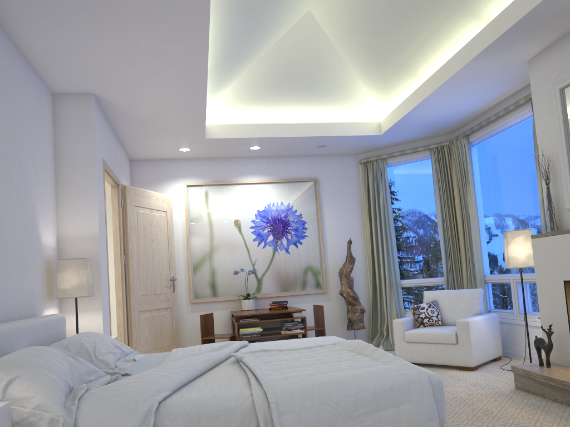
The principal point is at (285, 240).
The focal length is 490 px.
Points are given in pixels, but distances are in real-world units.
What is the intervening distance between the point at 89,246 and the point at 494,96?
3821 millimetres

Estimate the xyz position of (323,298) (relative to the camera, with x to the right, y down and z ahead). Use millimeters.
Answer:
(487, 742, 6199)

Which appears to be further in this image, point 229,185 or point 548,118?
point 229,185

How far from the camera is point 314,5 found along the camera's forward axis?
4.47 metres

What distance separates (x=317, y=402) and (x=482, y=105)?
4006 mm

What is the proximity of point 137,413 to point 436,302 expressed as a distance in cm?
391

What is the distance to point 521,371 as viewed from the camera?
3536mm

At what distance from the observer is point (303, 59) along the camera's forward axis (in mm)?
4973

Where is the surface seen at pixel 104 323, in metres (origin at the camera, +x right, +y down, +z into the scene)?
(-1.40, 0.65, 3.82)

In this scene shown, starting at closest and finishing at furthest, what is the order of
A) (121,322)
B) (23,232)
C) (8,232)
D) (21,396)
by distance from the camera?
(21,396) < (8,232) < (23,232) < (121,322)

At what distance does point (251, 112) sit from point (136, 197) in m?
1.55

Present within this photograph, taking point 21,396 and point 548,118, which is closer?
point 21,396

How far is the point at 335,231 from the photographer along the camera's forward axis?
20.7 ft

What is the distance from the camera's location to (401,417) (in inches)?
74.4

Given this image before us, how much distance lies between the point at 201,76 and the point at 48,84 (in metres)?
1.13

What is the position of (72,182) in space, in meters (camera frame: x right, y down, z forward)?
(-1.64, -0.45, 3.80)

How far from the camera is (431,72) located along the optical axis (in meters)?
4.56

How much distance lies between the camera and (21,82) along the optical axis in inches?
124

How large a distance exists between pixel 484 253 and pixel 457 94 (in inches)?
72.5

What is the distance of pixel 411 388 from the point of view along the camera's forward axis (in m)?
1.93

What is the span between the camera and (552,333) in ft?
11.3

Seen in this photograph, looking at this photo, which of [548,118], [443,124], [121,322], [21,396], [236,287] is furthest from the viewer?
[236,287]

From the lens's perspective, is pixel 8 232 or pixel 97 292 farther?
pixel 97 292
